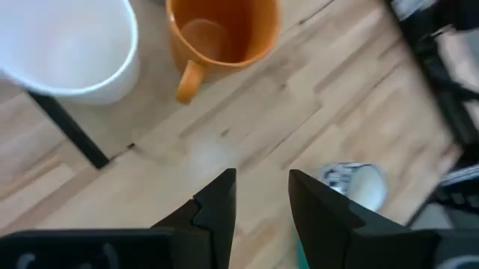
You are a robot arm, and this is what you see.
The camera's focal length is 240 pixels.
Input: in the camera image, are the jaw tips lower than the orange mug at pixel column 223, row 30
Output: yes
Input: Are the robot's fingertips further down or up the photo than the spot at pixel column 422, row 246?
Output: up
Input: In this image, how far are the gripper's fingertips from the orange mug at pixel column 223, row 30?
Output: approximately 22.1 centimetres
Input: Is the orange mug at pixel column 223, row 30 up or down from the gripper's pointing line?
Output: up
